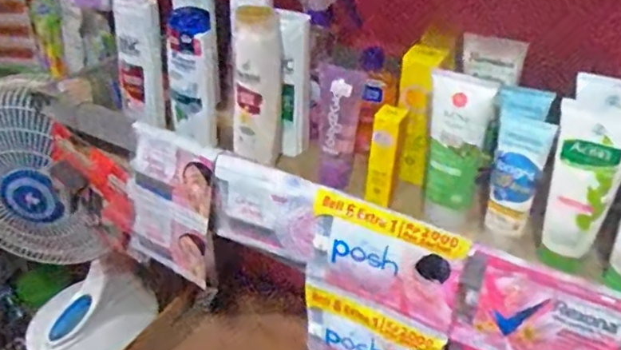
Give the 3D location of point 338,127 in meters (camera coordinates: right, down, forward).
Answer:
(0.028, -0.049, 0.593)

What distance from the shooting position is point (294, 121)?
2.155 feet

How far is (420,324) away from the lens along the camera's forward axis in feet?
1.607

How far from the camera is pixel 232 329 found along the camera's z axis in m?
0.972

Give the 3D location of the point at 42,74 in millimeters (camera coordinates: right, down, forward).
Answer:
(-467, -174, 969)

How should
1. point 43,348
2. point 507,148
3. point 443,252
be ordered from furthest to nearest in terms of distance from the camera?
point 43,348 > point 507,148 > point 443,252

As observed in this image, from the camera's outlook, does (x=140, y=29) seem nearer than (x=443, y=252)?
No

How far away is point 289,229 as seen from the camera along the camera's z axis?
519 mm

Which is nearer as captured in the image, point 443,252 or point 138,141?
point 443,252

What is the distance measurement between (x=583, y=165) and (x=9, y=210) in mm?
857

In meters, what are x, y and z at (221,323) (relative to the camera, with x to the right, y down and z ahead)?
(-0.152, 0.250, 0.981)

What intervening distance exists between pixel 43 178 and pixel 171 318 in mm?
314

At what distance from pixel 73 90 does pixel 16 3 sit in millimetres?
415

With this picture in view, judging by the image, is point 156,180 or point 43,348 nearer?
point 156,180

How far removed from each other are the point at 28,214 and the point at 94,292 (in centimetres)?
32.0

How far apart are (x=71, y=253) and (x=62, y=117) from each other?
16.78 inches

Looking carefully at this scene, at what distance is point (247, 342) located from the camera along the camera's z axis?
0.953 meters

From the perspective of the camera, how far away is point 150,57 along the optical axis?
657 millimetres

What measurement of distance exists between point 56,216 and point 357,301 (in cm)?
59.9

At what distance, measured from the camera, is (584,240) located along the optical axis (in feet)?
1.653

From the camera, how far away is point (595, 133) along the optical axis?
0.463 m

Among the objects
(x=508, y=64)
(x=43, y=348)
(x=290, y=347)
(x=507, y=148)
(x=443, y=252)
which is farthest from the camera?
(x=43, y=348)

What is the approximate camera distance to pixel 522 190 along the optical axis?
20.58 inches
